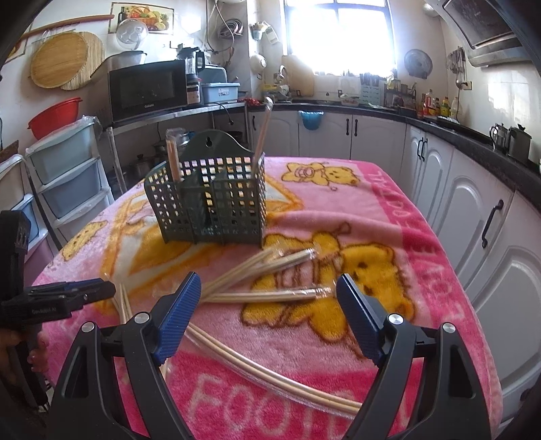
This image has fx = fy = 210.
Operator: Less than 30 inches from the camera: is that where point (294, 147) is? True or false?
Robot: False.
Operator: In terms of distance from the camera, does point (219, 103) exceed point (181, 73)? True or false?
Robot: True.
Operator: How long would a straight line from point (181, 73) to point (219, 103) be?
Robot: 22.8 inches.
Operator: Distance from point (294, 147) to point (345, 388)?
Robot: 64.4 inches.
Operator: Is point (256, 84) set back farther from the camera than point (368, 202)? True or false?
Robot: True.
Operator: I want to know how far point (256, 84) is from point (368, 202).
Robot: 74.9 inches.
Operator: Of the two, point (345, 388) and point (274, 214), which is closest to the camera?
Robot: Point (345, 388).
